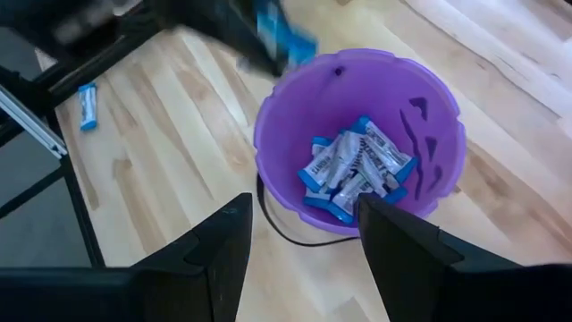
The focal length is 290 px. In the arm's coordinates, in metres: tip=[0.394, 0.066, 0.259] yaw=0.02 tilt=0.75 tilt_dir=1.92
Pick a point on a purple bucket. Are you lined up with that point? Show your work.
Purple bucket: pixel (356, 83)
Going straight down, the gripper lands at: (346, 236)
Error right in the picture ≈ 0.017 m
Error up in the picture ≈ 0.165 m
Picture right, in the arm's axes = (cos(yaw), sin(yaw)) = (cos(0.02), sin(0.02)) = (1.000, 0.020)
Picture up, in the arm's axes = (-sin(yaw), cos(yaw)) = (-0.020, 1.000)
Move = error right × picture right + error up × picture up = 0.017 × (1.000, 0.020) + 0.165 × (-0.020, 1.000) = (0.014, 0.165) m
Goal = tip + move = (0.394, 0.066) + (0.014, 0.165) = (0.408, 0.231) m
Distance to move = √(0.014² + 0.165²) = 0.166 m
Lined up (within 0.02 m)? 0.166 ≥ 0.02, so no
